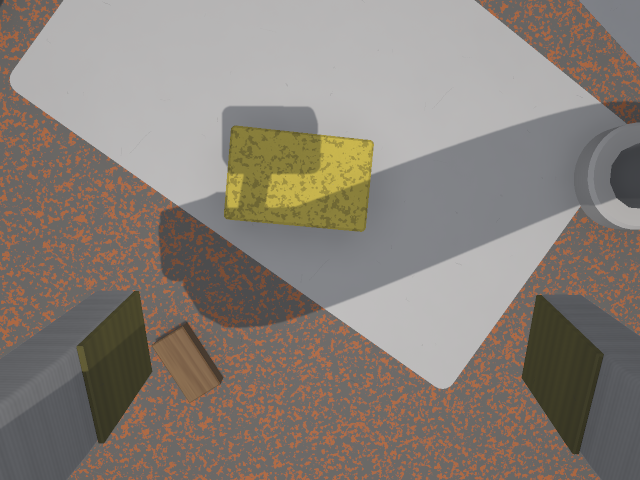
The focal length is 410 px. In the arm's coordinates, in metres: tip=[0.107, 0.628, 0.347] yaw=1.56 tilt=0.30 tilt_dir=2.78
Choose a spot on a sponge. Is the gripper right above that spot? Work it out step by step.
Sponge: pixel (298, 179)
Spot straight below the gripper: (302, 250)
Gap right in the picture ≈ -0.004 m
Gap up in the picture ≈ 0.057 m
Picture right, in the arm's axes = (cos(yaw), sin(yaw)) = (cos(1.56), sin(1.56)) = (0.011, 1.000)
Picture up, in the arm's axes = (-sin(yaw), cos(yaw)) = (-1.000, 0.011)
Move = gap right · picture right + gap up · picture up = -0.004 · (0.011, 1.000) + 0.057 · (-1.000, 0.011) = (-0.057, -0.003) m
Goal = tip + move = (0.107, 0.628) + (-0.057, -0.003) = (0.050, 0.625) m
Distance to move = √((-0.057)² + (-0.003)²) = 0.057 m
Lined up (within 0.02 m)? 0.057 ≥ 0.02, so no
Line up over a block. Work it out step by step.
Block: pixel (188, 362)
Spot straight below the gripper: (302, 250)
Gap right in the picture ≈ -0.092 m
Gap up in the picture ≈ -0.089 m
Picture right, in the arm's axes = (cos(yaw), sin(yaw)) = (cos(1.56), sin(1.56)) = (0.011, 1.000)
Picture up, in the arm's axes = (-sin(yaw), cos(yaw)) = (-1.000, 0.011)
Move = gap right · picture right + gap up · picture up = -0.092 · (0.011, 1.000) + (-0.089) · (-1.000, 0.011) = (0.088, -0.093) m
Goal = tip + move = (0.107, 0.628) + (0.088, -0.093) = (0.195, 0.535) m
Distance to move = √(0.088² + (-0.093)²) = 0.128 m
Lined up before moving (within 0.02 m)? 0.128 ≥ 0.02, so no
